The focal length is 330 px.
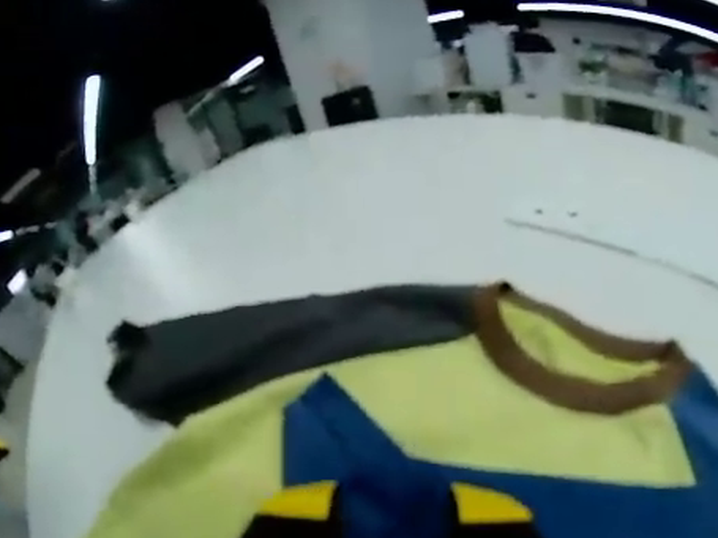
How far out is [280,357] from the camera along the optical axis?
215 millimetres

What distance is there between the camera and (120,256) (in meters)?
0.762

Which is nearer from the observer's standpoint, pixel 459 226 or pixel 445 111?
pixel 459 226

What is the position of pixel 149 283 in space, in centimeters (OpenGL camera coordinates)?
(-34.3, -0.6, -46.4)

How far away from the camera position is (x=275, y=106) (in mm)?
4702

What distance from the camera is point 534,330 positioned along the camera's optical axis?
16.6 cm

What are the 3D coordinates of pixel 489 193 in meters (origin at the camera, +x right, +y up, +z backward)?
(0.150, 0.094, -0.361)

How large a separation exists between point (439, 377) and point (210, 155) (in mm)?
6064

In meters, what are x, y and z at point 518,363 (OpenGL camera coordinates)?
(0.084, -0.048, -0.155)

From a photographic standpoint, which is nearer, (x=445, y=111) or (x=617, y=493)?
(x=617, y=493)

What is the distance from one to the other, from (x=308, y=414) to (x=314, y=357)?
0.046 m

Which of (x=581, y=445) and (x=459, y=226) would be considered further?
(x=459, y=226)

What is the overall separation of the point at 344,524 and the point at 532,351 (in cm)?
12.9

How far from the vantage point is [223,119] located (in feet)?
16.796

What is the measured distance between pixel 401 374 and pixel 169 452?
0.511 ft

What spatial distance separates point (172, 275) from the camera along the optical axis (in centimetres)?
44.6

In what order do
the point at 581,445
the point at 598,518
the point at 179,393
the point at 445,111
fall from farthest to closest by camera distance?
the point at 445,111, the point at 179,393, the point at 581,445, the point at 598,518

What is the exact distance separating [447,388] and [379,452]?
0.049 metres

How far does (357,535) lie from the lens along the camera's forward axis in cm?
10.3

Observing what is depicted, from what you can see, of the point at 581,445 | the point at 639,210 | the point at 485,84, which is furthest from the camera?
the point at 485,84

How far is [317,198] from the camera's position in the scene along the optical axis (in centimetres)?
50.6

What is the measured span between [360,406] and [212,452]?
0.319 ft

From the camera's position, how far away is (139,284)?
48.2 cm
